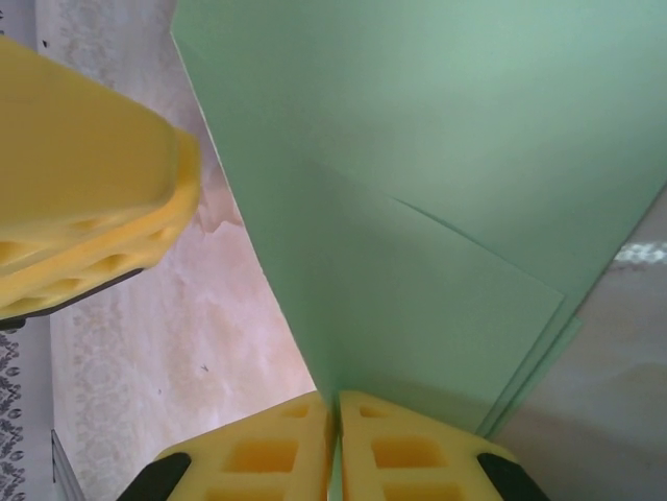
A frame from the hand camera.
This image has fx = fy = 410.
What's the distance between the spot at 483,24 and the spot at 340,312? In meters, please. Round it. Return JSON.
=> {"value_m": 0.07}
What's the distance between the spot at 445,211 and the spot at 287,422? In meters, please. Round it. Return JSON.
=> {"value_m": 0.05}
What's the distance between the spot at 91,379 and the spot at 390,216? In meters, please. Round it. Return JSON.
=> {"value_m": 0.37}
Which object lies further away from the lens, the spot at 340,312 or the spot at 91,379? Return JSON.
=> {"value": "spot at 91,379"}
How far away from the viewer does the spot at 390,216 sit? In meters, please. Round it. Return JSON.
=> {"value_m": 0.10}
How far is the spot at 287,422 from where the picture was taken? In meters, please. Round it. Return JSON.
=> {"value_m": 0.07}
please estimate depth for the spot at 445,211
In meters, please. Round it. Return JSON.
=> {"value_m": 0.09}
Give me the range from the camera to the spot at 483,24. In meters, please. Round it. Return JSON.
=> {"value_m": 0.08}
